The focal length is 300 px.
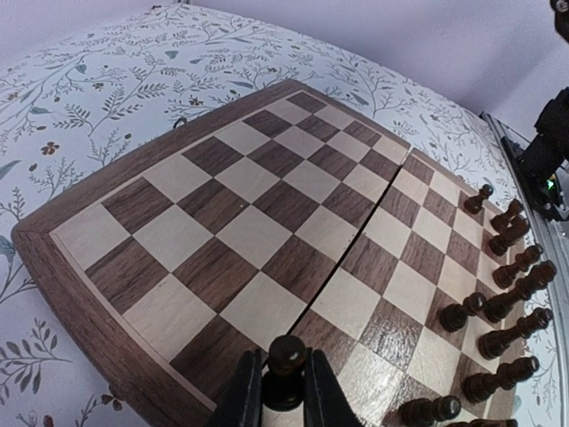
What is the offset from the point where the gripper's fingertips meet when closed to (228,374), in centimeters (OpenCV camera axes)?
(-2.2, 1.4, 1.4)

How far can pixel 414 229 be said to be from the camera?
0.624 ft

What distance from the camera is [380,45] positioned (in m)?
0.519

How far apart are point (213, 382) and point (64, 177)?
175mm

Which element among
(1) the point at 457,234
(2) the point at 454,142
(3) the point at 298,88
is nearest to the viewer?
(1) the point at 457,234

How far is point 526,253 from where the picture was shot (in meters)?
0.156

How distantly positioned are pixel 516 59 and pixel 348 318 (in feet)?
2.068

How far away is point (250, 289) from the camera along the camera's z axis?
0.136 m

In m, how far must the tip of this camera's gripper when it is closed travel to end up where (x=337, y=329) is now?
0.046

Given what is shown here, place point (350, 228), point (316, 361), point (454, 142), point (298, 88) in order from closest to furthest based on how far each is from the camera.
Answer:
point (316, 361) → point (350, 228) → point (298, 88) → point (454, 142)

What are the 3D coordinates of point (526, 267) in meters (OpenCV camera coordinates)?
(0.166, 0.039, 0.157)

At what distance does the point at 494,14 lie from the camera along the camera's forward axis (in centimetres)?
39.0

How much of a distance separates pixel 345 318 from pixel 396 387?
0.042 meters

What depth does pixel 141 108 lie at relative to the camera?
249 millimetres

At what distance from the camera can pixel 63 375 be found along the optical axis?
0.341 ft

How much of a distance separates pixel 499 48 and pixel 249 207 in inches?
23.72

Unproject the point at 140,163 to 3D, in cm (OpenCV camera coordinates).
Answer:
(-8.7, -2.8, 17.1)

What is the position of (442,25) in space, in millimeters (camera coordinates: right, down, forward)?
(304, -349, 447)

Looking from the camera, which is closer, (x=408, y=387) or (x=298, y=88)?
(x=408, y=387)

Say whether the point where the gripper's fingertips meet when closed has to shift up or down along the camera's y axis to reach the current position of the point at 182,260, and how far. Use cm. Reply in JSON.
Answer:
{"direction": "up", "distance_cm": 2.8}

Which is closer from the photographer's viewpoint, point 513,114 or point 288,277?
point 288,277

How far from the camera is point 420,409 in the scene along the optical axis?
0.103m

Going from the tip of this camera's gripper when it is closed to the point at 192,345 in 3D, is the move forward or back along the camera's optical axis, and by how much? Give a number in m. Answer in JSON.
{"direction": "forward", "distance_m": 0.018}

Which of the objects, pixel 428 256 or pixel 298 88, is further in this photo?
pixel 298 88

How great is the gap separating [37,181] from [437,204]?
0.990ft

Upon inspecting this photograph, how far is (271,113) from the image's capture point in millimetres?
241

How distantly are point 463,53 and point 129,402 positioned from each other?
67.5 cm
